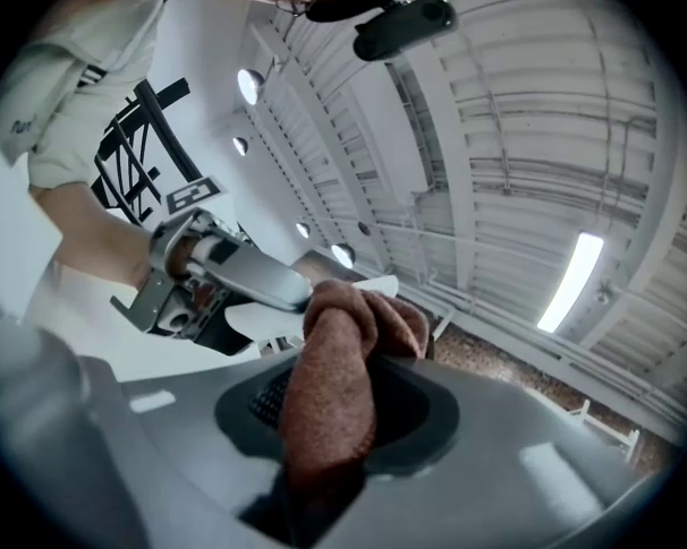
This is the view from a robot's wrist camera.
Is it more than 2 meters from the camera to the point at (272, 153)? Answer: Yes.
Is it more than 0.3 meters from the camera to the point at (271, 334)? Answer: No.
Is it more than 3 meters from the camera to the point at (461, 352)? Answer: No.
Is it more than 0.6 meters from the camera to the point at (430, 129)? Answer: Yes.
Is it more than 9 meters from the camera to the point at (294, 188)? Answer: No.
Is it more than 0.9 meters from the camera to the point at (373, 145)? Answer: Yes.
